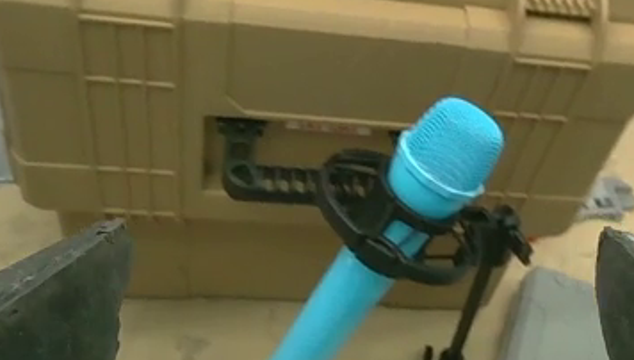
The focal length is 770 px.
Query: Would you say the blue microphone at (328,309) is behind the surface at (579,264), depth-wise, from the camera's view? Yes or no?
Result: No
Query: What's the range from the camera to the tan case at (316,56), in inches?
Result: Somewhere near 18.2 in.
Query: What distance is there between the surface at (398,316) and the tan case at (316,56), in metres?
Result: ~0.391 m
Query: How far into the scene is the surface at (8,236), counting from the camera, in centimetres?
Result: That's 80.4 cm.
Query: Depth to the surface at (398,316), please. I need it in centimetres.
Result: Roughly 78.1 cm.
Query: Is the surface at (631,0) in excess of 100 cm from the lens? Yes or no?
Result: No
